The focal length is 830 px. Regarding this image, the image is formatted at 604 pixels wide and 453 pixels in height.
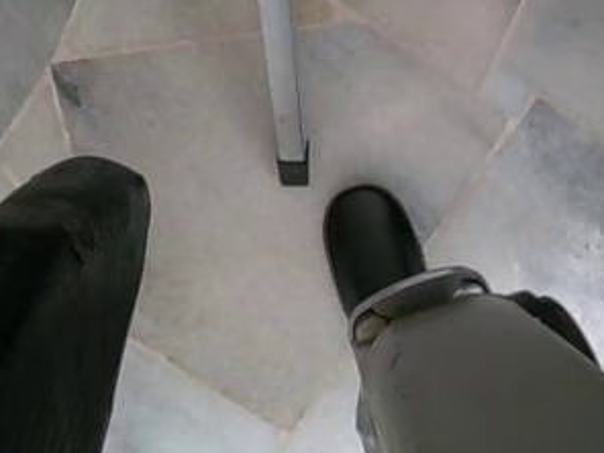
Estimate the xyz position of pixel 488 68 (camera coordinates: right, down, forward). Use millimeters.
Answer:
(140, -118, 598)

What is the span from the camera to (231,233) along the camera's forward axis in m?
0.624

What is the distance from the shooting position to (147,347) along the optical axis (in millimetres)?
638

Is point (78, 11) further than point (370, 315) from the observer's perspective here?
Yes

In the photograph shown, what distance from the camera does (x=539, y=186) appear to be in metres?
0.607

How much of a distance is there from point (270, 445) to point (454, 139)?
26.9 centimetres

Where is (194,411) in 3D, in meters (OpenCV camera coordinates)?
(-0.079, 0.138, 0.642)

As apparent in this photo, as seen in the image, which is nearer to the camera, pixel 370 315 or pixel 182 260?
pixel 370 315

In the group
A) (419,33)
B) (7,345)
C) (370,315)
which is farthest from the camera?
(419,33)

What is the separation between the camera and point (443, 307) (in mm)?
264

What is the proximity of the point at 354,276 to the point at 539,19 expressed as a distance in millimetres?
236

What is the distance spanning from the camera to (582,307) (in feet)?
2.033

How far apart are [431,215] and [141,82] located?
23.8 centimetres

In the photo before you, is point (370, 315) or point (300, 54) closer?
point (370, 315)

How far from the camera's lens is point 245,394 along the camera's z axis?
63.8cm

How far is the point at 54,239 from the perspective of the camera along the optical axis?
0.077 m

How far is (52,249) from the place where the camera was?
7.6 centimetres

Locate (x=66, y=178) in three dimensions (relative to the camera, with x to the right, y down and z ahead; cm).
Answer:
(-2.6, -0.5, 9.2)

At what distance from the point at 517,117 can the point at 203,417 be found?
327 mm

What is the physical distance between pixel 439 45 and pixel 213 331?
0.273m

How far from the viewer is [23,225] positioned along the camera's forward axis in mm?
79

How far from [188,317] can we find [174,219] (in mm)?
74

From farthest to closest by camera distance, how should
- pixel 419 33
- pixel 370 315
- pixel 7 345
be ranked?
1. pixel 419 33
2. pixel 370 315
3. pixel 7 345
